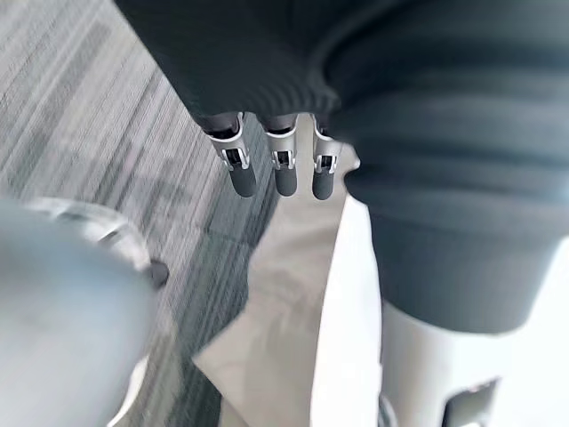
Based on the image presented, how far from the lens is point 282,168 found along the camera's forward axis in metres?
0.171

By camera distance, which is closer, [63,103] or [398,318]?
[398,318]

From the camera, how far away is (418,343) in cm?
6.1

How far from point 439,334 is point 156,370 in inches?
22.86

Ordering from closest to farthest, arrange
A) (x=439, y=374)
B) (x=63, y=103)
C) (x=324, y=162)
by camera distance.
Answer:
(x=439, y=374), (x=324, y=162), (x=63, y=103)

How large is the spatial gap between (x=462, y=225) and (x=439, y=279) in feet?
0.042

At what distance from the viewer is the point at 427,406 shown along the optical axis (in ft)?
0.203

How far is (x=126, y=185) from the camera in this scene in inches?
20.36

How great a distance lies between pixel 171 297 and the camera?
1.704ft

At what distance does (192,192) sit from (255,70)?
20.97 inches

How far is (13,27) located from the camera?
0.486m

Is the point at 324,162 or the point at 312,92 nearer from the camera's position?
the point at 312,92

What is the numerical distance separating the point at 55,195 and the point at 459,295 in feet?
2.037

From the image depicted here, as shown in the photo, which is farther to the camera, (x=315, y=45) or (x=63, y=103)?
(x=63, y=103)

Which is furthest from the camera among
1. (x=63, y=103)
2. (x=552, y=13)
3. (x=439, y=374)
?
(x=63, y=103)

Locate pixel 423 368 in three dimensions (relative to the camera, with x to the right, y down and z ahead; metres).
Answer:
(0.030, 0.033, 0.061)

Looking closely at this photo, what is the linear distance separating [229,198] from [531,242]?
568 mm

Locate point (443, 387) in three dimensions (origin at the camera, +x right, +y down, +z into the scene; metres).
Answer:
(0.034, 0.037, 0.060)

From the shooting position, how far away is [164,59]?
0.218 ft

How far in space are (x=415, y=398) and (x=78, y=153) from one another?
630 mm

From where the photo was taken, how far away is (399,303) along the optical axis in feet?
0.207

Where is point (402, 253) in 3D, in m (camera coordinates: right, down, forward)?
(0.024, 0.007, 0.059)

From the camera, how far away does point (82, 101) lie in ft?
1.684
